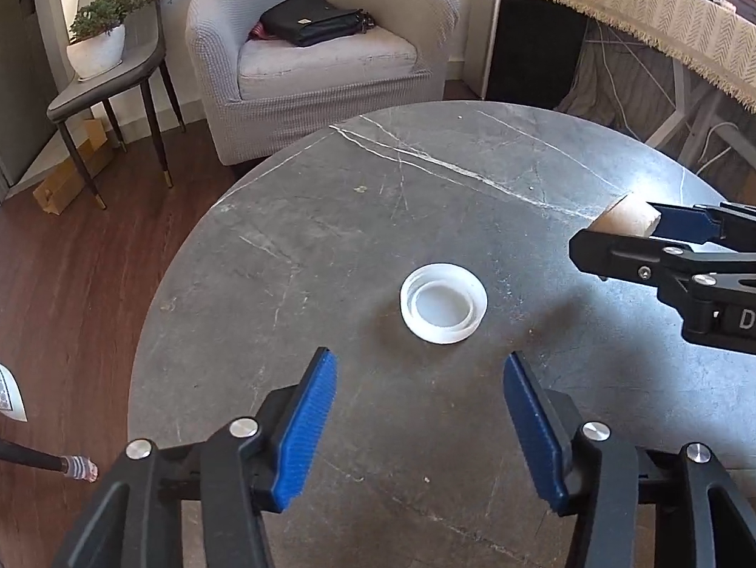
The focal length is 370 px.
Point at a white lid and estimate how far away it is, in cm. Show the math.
Location: (445, 305)
Endpoints: (400, 304), (487, 304)
Apparent size = 487 - 400 = 87 px
Actual size ≈ 4.1 cm
Distance from the camera = focal length * actual size / apparent size = 370 * 4.1 / 87 = 17.4 cm
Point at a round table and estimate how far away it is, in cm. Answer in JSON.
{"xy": [301, 247], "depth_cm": 20.1}
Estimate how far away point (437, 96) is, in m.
1.027
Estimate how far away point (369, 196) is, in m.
0.231
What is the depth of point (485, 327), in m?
0.175
